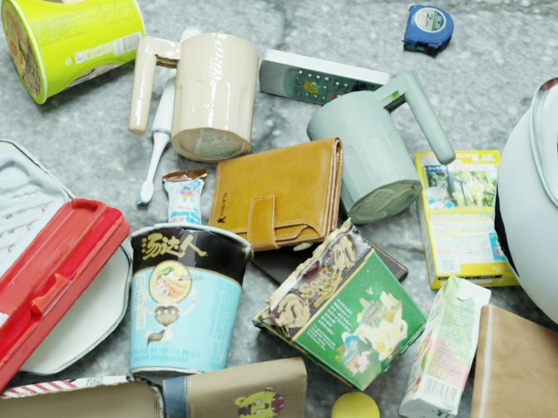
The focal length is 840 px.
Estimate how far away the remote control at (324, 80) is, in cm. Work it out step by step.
Edges: (261, 58), (385, 84)
Real size across the view ≈ 13.2 cm
Size in the image = √((385 - 261)² + (84 - 58)²) = 127 px
Distance = focal length · real size / size in the image = 840 · 13.2 / 127 = 87.3 cm
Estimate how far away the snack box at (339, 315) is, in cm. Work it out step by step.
Edges: (388, 256), (299, 351)
Real size across the view ≈ 10.8 cm
Size in the image = √((388 - 299)² + (351 - 256)²) = 130 px
Distance = focal length · real size / size in the image = 840 · 10.8 / 130 = 69.8 cm
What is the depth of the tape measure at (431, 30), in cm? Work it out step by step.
Edges: (435, 6), (425, 54)
Real size across the view ≈ 5.4 cm
Size in the image = √((435 - 425)² + (54 - 6)²) = 49 px
Distance = focal length · real size / size in the image = 840 · 5.4 / 49 = 92.6 cm
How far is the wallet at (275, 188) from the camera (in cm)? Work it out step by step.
Edges: (213, 194), (339, 194)
Real size across the view ≈ 11.8 cm
Size in the image = 339 - 213 = 126 px
Distance = focal length · real size / size in the image = 840 · 11.8 / 126 = 78.7 cm
